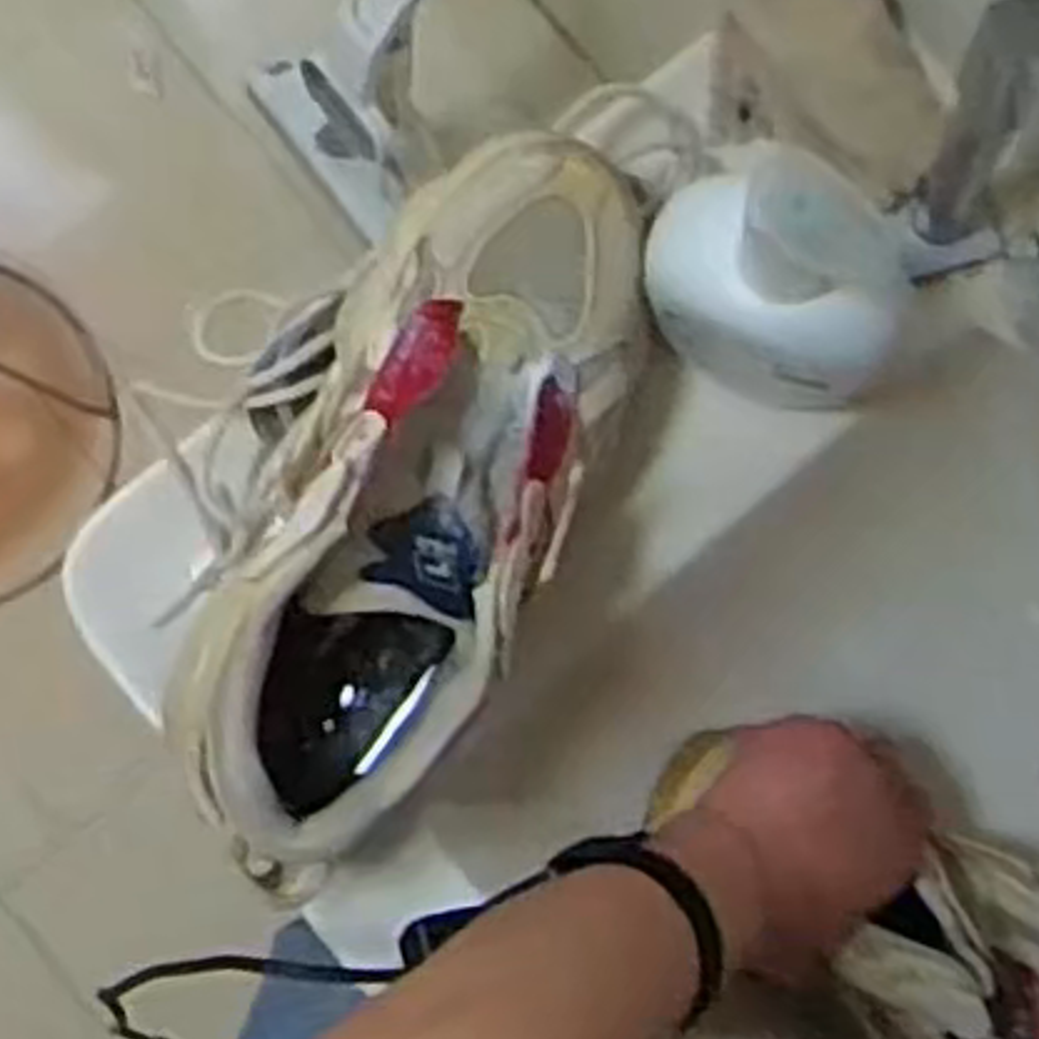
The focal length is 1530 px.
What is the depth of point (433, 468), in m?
0.508
